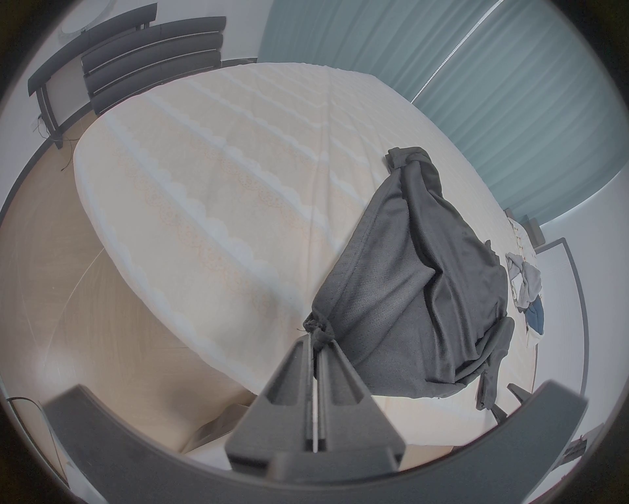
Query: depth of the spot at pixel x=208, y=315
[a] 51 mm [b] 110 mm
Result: [b]
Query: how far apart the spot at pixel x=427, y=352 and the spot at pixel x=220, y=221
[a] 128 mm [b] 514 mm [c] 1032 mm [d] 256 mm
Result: [d]
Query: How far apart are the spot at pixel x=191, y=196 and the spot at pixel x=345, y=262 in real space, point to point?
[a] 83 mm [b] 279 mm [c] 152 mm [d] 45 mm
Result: [c]
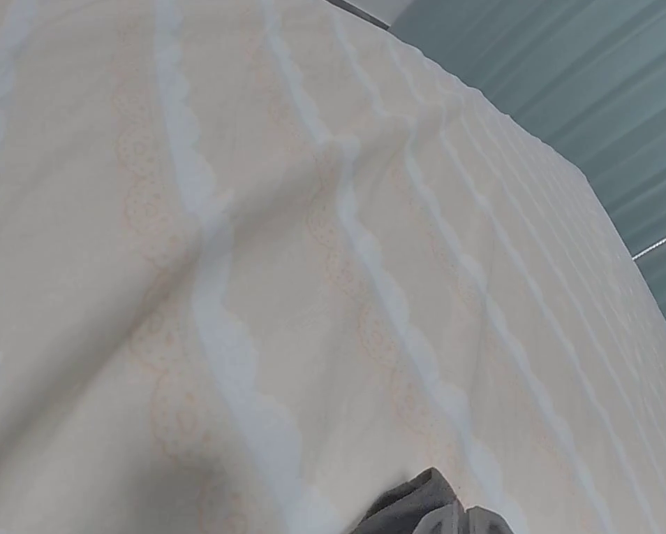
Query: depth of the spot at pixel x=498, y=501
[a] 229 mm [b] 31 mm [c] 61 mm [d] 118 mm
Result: [d]
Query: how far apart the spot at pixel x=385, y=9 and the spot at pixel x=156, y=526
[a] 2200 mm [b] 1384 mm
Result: [a]
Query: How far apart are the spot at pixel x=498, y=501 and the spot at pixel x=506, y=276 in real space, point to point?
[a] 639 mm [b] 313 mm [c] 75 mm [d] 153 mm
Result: [d]
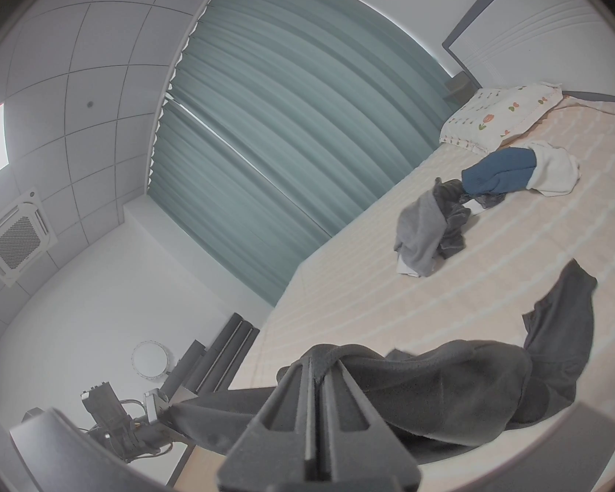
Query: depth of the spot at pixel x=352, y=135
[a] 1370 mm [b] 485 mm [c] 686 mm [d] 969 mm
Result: [a]
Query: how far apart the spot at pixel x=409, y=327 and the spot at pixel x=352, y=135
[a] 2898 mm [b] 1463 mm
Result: [b]
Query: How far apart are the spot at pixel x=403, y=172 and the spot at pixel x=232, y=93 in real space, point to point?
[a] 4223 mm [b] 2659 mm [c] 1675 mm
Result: [c]
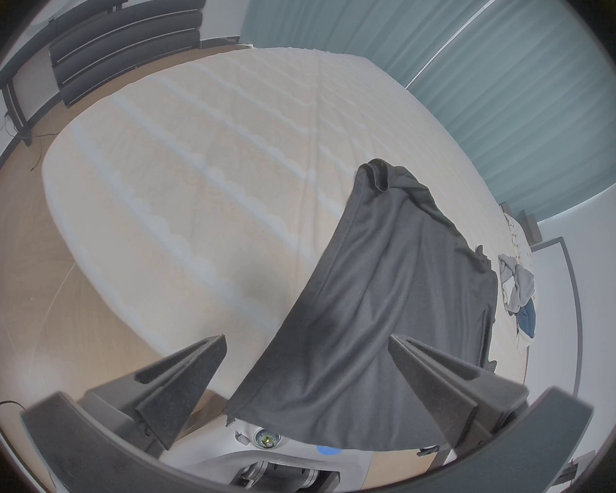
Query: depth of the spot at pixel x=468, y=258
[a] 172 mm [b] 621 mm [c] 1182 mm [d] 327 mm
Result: [d]
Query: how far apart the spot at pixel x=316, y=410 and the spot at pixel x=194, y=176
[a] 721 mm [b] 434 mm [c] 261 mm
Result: [c]
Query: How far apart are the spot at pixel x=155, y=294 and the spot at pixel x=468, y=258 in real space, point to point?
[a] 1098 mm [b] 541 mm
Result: [b]
